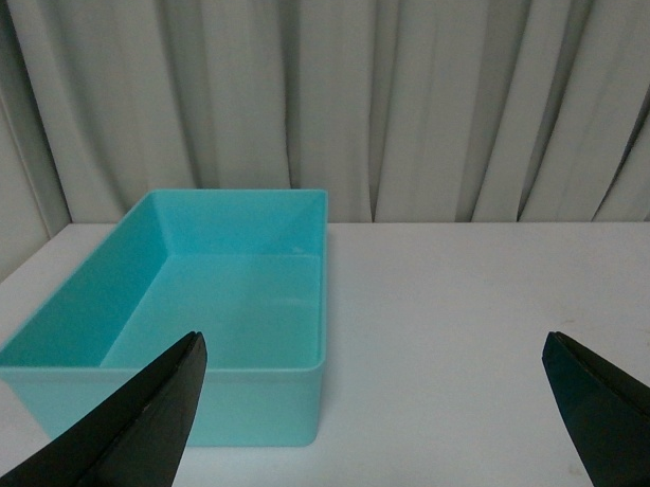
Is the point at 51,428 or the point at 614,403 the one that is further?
the point at 51,428

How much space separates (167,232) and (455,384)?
1.373 feet

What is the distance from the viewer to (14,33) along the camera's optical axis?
56.4 cm

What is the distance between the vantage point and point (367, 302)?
1.728 ft

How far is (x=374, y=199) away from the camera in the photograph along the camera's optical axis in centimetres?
66.7

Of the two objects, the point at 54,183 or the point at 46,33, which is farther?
the point at 54,183

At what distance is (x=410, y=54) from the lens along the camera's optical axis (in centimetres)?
54.8

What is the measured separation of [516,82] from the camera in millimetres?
566

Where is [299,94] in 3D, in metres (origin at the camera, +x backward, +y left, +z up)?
(-0.584, 0.036, 0.205)

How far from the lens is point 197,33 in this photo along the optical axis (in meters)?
0.552

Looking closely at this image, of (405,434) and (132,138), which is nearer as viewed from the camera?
(405,434)

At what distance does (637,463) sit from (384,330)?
40.7 centimetres

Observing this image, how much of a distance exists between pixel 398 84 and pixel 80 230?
548 millimetres

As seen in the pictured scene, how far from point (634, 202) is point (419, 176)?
356mm

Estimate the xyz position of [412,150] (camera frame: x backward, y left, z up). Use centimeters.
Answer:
(-61.6, -12.8, 13.5)

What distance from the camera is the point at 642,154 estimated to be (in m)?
0.621

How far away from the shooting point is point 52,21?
529 mm
